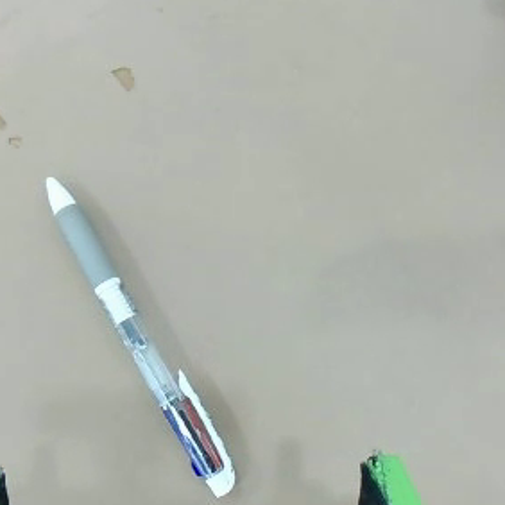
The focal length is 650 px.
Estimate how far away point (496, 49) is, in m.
0.241
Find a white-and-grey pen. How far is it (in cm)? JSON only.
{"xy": [176, 398], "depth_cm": 23.8}
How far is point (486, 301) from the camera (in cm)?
23.1
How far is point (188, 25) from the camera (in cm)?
26.1
